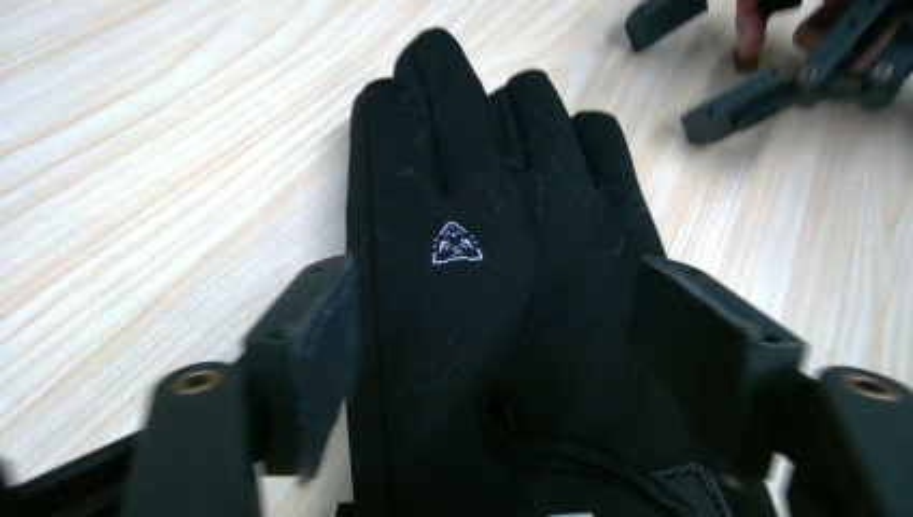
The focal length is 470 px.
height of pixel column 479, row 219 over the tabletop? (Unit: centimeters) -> 1.6 centimeters
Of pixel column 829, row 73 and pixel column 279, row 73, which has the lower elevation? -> Pixel column 279, row 73
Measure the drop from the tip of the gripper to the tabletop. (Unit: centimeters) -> 4.6 centimeters
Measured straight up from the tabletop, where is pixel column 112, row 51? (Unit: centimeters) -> 0.0 centimeters
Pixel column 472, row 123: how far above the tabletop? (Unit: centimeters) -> 1.7 centimeters
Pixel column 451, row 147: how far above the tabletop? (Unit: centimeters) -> 1.7 centimeters
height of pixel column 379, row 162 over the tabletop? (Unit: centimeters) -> 1.7 centimeters
